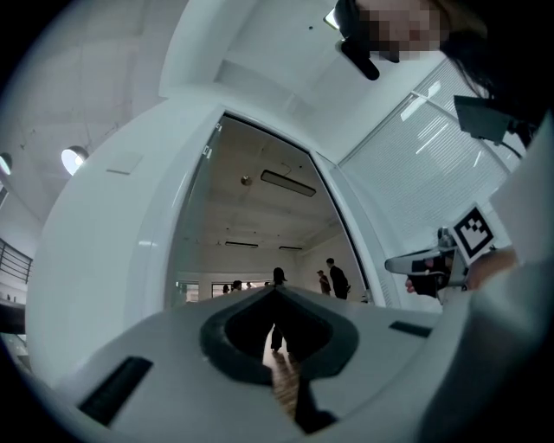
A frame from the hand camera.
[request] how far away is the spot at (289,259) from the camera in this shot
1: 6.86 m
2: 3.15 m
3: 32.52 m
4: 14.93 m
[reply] 1: 6.86 m
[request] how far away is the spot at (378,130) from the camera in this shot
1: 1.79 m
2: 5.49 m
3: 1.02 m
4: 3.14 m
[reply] 3: 1.02 m
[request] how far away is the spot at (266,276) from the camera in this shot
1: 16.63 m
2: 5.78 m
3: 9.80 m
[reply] 2: 5.78 m
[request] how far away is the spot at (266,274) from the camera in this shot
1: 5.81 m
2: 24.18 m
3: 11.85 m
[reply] 1: 5.81 m
